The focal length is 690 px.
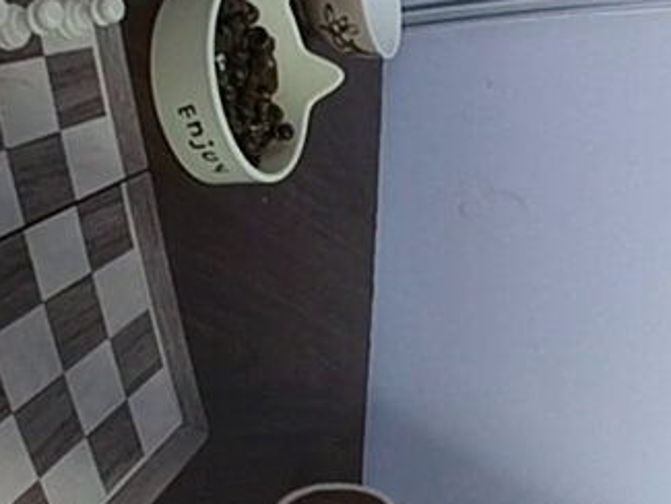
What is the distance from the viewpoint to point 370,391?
28.49 inches

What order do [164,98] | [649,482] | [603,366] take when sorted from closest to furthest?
1. [164,98]
2. [649,482]
3. [603,366]

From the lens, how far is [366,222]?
0.686m

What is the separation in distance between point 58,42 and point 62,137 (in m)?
0.038

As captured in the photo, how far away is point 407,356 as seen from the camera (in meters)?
0.721

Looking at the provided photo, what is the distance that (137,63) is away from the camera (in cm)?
33.8

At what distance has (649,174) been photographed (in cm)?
68.6

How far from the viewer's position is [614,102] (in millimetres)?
722

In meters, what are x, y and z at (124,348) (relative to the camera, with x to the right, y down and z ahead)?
(-0.090, 0.042, 0.289)

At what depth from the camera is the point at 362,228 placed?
676mm

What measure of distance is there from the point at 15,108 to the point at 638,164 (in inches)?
25.27

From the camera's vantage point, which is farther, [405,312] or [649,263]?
[405,312]

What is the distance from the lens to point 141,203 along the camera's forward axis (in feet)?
0.994

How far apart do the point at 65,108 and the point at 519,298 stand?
54.5cm

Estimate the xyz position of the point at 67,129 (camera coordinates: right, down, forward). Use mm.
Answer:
(-105, -47, 255)

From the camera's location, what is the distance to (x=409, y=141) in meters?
0.796

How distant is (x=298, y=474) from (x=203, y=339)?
17.7 cm

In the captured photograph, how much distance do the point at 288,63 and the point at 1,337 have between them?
0.927 ft

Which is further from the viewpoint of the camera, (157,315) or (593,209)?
(593,209)

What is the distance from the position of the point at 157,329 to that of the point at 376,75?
504 mm

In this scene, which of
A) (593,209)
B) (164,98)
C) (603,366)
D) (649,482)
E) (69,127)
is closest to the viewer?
(69,127)

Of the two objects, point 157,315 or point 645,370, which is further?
point 645,370

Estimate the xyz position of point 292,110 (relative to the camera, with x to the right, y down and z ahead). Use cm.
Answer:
(-2.9, -9.3, 44.9)
